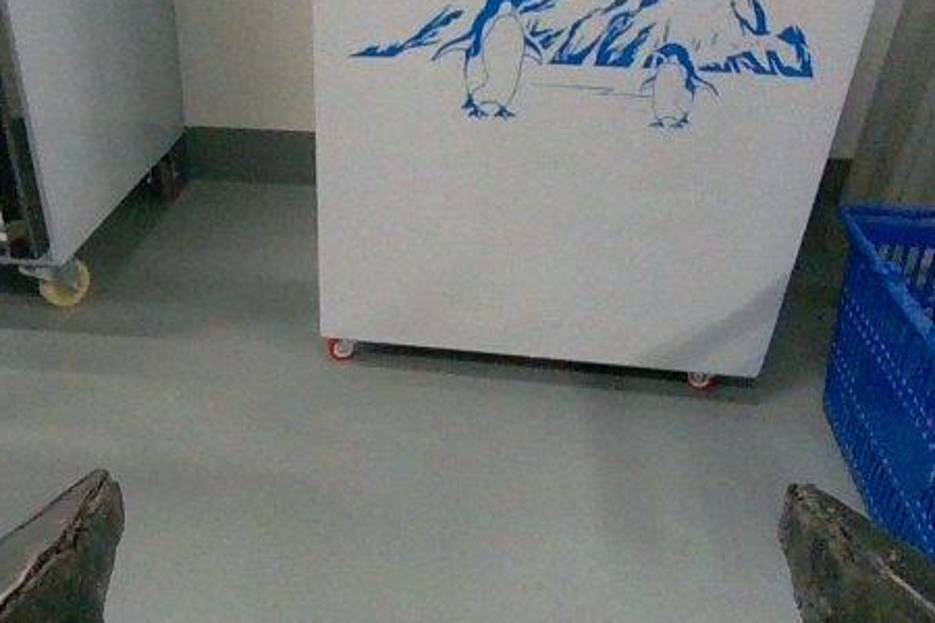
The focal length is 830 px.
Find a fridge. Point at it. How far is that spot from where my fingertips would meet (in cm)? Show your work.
Where the fingertips would meet: at (448, 508), depth ≈ 10.2 cm
Fridge: at (591, 32), depth ≈ 78.8 cm
Ahead = object depth - fingertip depth = 78.8 - 10.2 = 68.6 cm
Right of the fingertips ≈ 19.7 cm
Down from the fingertips ≈ -30.9 cm
Straight-line distance = √(ahead² + right² + down²) = √(68.6² + 19.7² + (-30.9)²) = 77.8 cm
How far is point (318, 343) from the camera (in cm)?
108.7
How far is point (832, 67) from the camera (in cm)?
77.1
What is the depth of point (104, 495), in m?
0.095
